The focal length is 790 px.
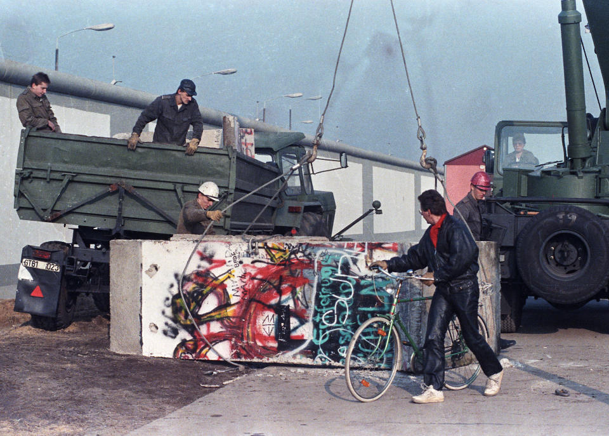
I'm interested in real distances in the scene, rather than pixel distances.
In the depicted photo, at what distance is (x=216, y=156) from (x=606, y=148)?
20.1 ft

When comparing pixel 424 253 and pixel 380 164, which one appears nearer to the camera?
pixel 424 253

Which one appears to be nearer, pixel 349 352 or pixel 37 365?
pixel 349 352

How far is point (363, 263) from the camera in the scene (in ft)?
26.7

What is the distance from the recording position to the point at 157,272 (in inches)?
337

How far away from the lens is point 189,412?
6.29 metres

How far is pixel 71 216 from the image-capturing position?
9.55 metres

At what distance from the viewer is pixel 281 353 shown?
8250 millimetres

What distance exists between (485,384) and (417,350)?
2.51ft

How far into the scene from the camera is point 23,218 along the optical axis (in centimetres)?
954

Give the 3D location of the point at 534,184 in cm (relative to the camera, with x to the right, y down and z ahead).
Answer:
(347, -51, 1188)

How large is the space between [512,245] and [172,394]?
515 centimetres

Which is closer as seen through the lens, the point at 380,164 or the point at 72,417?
the point at 72,417

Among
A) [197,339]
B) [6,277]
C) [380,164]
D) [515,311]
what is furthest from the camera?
[380,164]

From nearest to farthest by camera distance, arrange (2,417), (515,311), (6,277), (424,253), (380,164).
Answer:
(2,417), (424,253), (515,311), (6,277), (380,164)

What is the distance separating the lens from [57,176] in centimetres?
945

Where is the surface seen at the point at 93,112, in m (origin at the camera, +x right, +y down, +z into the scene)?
(-5.07, -2.53, 18.92)

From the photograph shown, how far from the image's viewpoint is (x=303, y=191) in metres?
13.5

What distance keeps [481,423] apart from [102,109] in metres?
15.4

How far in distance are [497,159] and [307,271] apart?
20.6ft

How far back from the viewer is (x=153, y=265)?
857 centimetres

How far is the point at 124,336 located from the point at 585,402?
4809 mm

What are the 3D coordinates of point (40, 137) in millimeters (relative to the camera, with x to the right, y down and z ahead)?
(-3175, -971, 9477)
